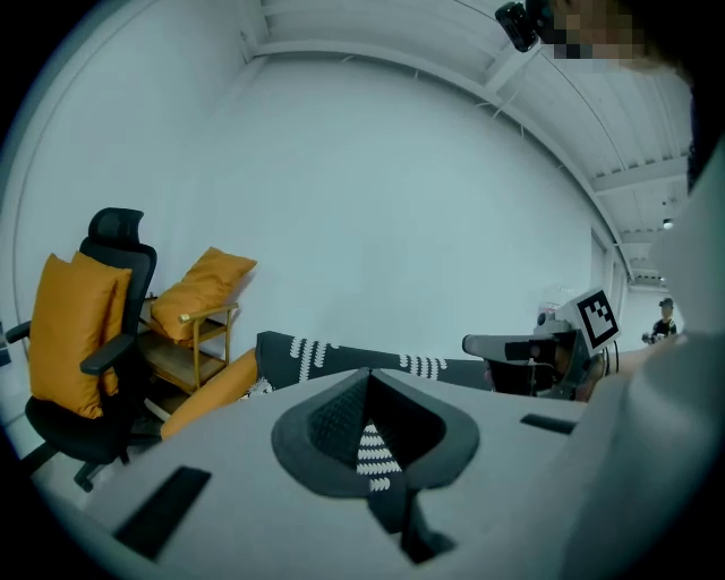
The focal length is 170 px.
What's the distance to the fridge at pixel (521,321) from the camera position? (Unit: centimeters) Not in view.
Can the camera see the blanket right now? Yes.
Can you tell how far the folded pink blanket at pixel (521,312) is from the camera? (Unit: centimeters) Not found.
